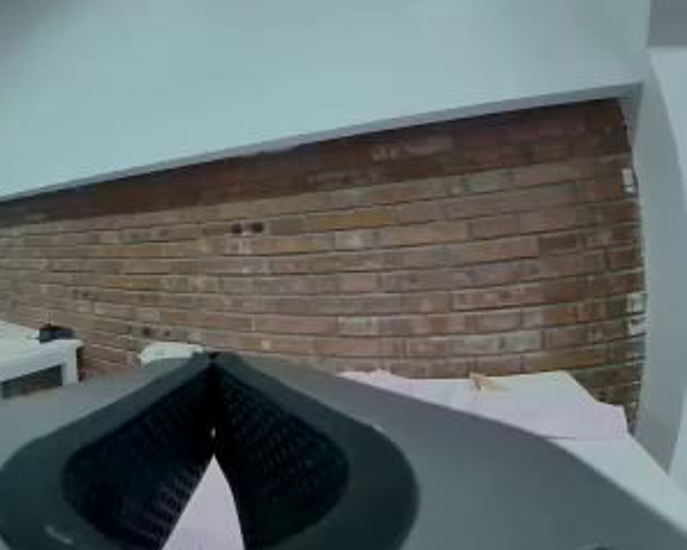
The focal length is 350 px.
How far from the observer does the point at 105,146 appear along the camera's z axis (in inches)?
37.06

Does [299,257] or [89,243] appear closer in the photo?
[299,257]

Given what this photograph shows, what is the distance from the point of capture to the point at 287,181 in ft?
3.283

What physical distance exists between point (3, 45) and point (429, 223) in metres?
2.271

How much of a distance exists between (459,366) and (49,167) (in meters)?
1.567

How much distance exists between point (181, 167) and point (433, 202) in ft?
2.616

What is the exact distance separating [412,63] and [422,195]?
0.337 metres

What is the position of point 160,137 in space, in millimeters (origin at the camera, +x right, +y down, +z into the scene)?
(-541, -412, 904)

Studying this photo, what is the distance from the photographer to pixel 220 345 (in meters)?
1.083

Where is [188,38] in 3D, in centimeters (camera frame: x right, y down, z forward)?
(-44.8, -74.3, 85.7)

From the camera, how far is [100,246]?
1.137m

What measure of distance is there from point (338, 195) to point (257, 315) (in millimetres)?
429

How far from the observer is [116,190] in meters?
1.102

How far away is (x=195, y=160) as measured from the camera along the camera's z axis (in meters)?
0.935

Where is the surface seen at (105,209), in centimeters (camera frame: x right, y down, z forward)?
(-90.2, -22.4, 111.8)

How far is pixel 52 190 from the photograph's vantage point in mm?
1063

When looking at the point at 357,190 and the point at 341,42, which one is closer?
the point at 341,42

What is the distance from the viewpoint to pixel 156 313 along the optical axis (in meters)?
1.116

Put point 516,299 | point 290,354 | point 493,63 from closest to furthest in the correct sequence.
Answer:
point 493,63
point 516,299
point 290,354

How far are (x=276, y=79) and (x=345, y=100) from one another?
20.4cm

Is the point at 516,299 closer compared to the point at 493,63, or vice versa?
the point at 493,63

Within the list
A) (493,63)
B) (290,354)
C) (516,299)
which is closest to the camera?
(493,63)

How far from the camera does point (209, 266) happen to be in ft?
3.496
